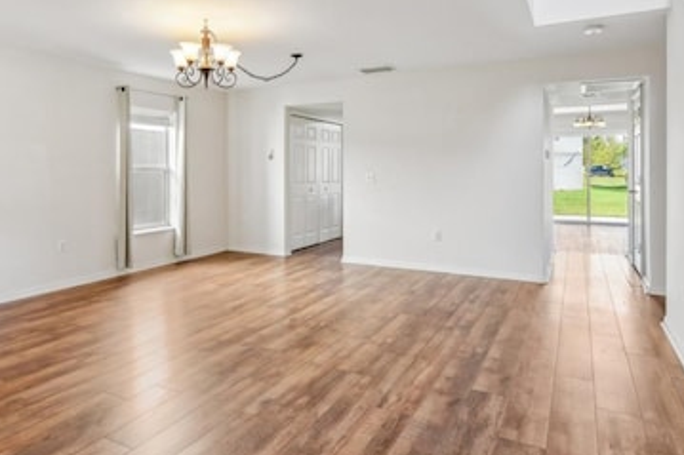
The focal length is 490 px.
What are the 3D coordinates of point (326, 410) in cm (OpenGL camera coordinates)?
(-10, -91, -260)

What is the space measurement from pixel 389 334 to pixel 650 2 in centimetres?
318

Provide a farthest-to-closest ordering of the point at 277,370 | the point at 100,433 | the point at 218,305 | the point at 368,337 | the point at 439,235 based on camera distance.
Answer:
1. the point at 439,235
2. the point at 218,305
3. the point at 368,337
4. the point at 277,370
5. the point at 100,433

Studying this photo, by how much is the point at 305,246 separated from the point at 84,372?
492 cm

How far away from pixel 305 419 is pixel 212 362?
0.90m

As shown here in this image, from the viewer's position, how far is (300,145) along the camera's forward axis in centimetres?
730

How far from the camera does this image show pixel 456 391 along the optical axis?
2913 mm

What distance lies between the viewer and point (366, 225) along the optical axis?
6.41 m

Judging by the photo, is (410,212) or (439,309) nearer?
(439,309)

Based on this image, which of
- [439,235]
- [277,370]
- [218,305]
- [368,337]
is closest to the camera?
[277,370]

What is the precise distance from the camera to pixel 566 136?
38.6 ft

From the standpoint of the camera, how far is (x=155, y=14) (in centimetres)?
341

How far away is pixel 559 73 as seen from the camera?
538 cm

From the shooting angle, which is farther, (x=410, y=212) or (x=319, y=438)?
(x=410, y=212)

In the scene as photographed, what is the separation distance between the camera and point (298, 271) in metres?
5.98

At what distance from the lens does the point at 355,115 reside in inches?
249

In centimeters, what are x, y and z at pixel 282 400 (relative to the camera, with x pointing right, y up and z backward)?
(-33, -90, -268)

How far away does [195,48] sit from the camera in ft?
11.8

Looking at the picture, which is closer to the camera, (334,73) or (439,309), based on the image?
(439,309)

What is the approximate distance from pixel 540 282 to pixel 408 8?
129 inches

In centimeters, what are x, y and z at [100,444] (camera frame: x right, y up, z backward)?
(-109, -96, -217)

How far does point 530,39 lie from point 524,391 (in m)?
3.25

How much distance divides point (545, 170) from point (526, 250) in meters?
0.90
